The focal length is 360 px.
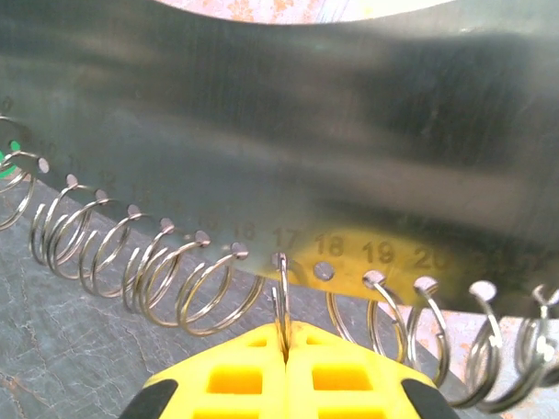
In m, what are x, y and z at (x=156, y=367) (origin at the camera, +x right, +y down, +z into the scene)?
(-0.114, 0.147, 0.338)

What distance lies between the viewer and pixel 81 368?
1.006 ft

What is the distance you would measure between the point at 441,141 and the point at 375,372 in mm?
44

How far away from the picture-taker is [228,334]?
41.4cm

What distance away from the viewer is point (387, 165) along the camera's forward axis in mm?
66

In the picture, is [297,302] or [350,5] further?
[350,5]

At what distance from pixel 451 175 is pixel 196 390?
0.190ft

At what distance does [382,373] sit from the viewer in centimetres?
6.5

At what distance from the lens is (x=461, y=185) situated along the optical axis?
63 millimetres

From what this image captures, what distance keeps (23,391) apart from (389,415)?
1.041ft

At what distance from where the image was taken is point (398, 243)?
0.228ft

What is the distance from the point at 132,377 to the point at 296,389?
0.312 m

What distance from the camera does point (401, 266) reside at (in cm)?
7.1

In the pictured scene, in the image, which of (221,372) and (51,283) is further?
(51,283)

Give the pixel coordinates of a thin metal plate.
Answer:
[359,126]

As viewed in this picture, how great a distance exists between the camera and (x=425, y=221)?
0.067m

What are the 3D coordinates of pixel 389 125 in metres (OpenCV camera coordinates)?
(0.020, -0.015, 0.064)

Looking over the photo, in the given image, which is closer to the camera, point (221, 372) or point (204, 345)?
point (221, 372)
